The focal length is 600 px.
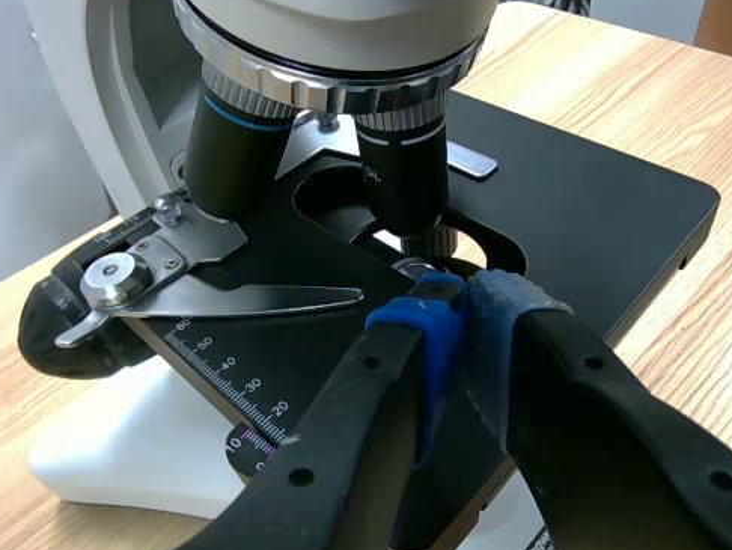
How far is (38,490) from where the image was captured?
1.117 feet

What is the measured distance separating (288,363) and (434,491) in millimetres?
47

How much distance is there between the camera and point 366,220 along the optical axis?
0.192 metres

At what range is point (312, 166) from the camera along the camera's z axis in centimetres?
19.9

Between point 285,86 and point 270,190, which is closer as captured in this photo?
point 285,86

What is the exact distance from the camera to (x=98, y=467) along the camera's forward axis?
29.3cm

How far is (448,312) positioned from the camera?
0.367 ft

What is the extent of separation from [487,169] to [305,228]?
0.192 ft

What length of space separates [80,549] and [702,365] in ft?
1.176

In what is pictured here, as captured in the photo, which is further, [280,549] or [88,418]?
[88,418]

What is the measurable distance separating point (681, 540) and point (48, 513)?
0.353 m

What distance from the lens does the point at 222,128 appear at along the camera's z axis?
5.95 inches

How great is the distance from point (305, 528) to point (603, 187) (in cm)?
14.4

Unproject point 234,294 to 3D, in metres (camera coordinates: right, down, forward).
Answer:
(-0.034, 0.005, 0.159)

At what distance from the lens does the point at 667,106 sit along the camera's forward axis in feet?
1.722

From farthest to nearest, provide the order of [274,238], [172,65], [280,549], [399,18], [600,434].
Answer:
[172,65]
[274,238]
[399,18]
[600,434]
[280,549]

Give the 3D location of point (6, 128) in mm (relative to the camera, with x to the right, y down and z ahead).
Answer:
(-719, -292, 1259)

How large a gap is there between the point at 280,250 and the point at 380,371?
8.8 centimetres

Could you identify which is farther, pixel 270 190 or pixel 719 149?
pixel 719 149

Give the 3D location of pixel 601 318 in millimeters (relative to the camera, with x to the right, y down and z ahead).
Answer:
(57, 11, 139)

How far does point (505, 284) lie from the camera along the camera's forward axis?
0.119 m

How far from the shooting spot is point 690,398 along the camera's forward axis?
31.7cm

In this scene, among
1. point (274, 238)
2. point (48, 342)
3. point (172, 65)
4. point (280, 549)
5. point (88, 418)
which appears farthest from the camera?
point (88, 418)
